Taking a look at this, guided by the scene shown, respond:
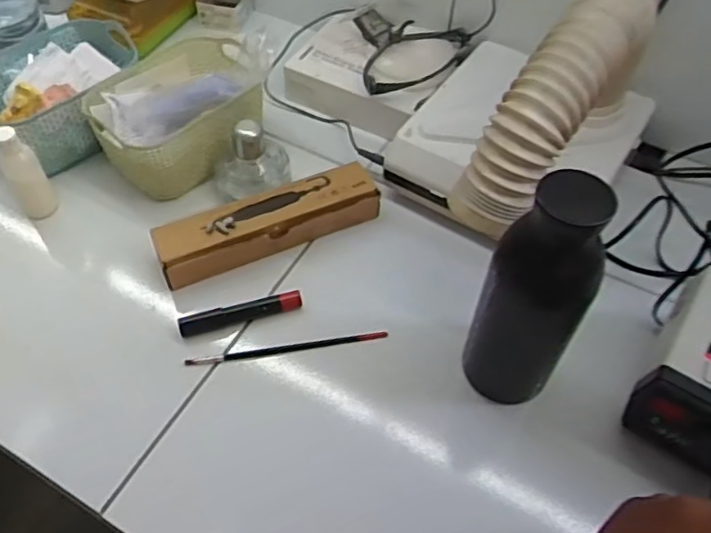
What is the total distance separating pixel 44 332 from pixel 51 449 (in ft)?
0.373

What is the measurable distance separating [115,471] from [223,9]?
1.864 ft

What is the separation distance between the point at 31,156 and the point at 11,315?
0.148m

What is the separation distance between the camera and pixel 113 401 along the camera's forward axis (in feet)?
1.734

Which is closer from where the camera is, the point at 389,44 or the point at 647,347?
the point at 647,347

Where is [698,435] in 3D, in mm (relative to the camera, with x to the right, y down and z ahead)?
(238, 117, 455)

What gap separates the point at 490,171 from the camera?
47.2 centimetres

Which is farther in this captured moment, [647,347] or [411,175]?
[411,175]

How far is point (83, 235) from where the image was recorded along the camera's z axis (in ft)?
2.034

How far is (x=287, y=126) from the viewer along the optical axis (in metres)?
0.723

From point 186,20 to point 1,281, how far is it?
0.415 m

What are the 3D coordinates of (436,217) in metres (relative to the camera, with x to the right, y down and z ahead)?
(0.078, -0.047, 0.628)

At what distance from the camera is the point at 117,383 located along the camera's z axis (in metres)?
0.537

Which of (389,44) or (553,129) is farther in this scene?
(389,44)

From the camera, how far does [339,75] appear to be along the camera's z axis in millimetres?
693

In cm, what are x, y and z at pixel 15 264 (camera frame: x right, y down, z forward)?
(-32.2, -0.2, 59.9)

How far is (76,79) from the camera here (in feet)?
2.226

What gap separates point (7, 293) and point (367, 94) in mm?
401

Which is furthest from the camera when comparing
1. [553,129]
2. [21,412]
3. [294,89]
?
[294,89]

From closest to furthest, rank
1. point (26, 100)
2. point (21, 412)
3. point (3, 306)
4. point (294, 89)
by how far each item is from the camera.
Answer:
point (21, 412) → point (3, 306) → point (26, 100) → point (294, 89)

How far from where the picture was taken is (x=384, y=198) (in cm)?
65.6

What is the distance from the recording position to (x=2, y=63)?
66.7 cm

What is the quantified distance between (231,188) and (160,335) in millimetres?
168
